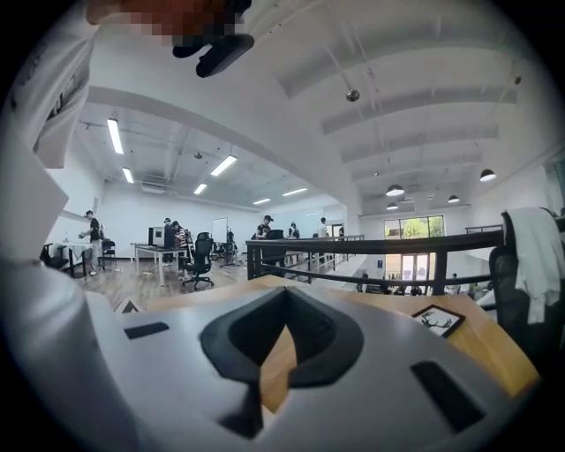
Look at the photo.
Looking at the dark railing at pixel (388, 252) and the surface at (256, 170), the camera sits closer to the dark railing at pixel (388, 252).
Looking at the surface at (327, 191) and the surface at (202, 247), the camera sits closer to the surface at (202, 247).
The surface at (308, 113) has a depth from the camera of 8.0 ft.
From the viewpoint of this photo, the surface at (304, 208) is 17.7 ft away.
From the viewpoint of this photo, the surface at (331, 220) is 16.6 ft away.
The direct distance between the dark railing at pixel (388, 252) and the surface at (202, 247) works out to 9.6 ft.
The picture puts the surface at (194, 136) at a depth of 8.6 ft.
